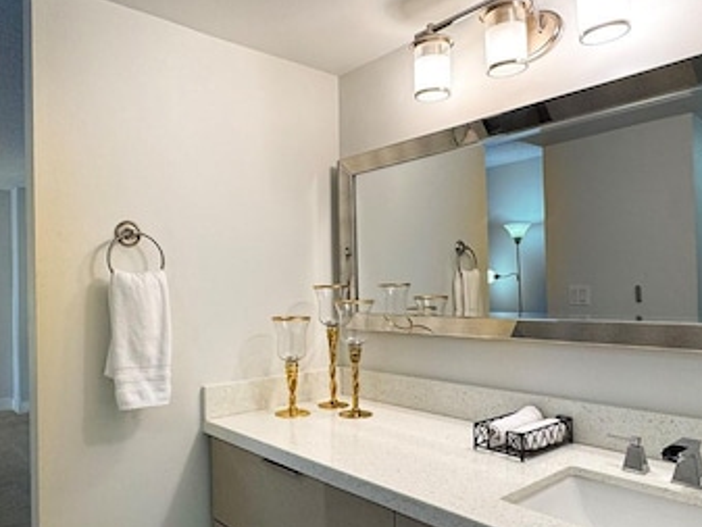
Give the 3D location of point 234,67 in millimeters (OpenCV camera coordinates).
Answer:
(-404, -662, 1753)

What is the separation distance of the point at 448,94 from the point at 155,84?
893mm

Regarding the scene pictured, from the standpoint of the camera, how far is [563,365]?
1.41 meters

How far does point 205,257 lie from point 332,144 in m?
0.72

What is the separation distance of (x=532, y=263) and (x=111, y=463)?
133cm

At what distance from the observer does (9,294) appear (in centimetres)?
468

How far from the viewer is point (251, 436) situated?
1.42 metres

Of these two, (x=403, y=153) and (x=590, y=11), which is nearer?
(x=590, y=11)

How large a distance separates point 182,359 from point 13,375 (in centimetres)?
427

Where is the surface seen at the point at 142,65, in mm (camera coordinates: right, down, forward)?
(-629, -588, 1528)

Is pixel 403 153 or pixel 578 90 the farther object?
pixel 403 153

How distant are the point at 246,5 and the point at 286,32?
0.63 feet

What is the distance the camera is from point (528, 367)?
1.48 meters

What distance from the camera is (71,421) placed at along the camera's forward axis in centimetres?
134

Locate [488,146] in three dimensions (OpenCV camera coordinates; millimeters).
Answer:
(408, -347, 1573)

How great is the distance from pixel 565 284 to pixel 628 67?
1.82ft

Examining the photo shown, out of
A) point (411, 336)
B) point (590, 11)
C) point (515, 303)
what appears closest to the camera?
point (590, 11)

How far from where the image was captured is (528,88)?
4.90 ft

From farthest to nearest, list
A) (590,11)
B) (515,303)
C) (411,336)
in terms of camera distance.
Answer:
(411,336)
(515,303)
(590,11)

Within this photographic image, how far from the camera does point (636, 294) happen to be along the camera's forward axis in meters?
1.27

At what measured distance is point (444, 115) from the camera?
1.71m

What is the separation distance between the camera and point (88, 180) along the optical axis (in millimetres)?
1395
